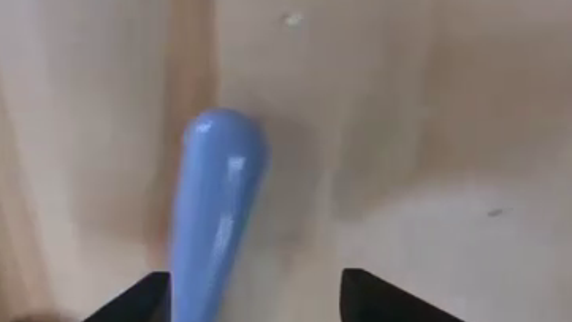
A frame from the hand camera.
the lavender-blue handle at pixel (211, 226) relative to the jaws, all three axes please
0.4 inches left / 0.6 inches up / 0.1 inches forward
